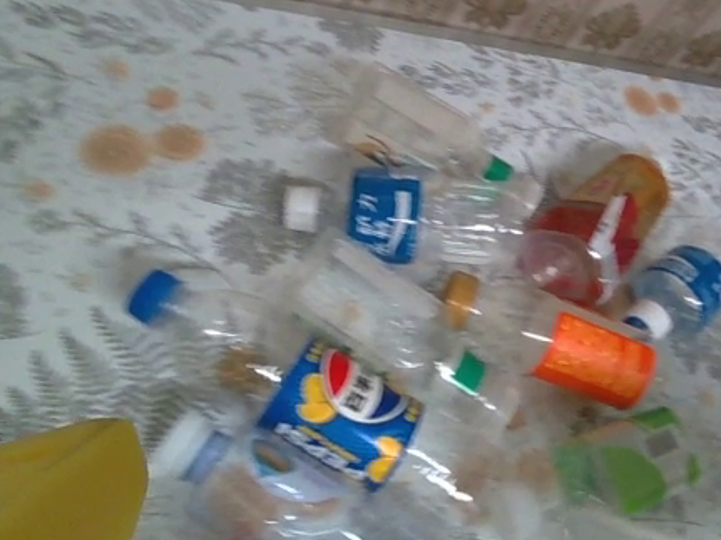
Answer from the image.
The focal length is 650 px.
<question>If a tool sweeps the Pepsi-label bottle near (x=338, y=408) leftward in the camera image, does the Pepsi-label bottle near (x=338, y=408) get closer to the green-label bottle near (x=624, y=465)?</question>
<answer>no</answer>
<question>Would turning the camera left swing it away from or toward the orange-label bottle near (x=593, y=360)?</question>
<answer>away from</answer>
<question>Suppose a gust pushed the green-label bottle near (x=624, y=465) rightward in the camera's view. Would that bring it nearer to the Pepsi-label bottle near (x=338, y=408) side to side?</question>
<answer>no</answer>
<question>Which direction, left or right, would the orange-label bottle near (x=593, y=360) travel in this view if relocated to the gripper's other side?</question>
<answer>left</answer>
